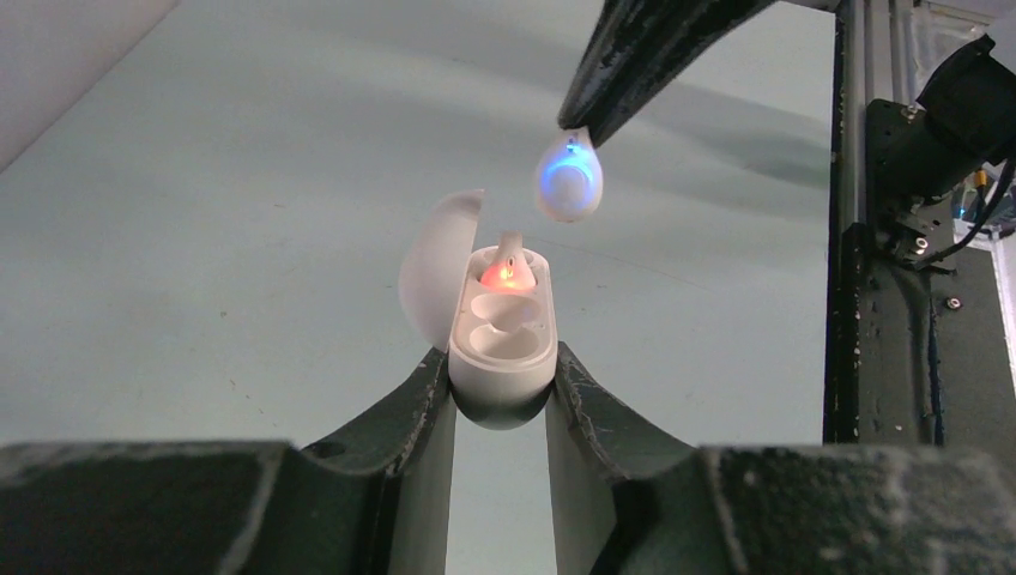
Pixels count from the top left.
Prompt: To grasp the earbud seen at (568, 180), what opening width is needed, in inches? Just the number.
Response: 0.6

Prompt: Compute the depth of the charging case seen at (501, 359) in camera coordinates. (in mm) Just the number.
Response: 113

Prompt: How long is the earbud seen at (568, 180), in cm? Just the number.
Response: 2.1

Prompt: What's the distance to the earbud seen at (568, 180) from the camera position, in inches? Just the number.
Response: 4.5

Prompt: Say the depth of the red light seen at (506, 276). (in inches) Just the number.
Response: 5.3

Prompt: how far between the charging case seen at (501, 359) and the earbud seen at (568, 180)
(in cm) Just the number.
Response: 4.2

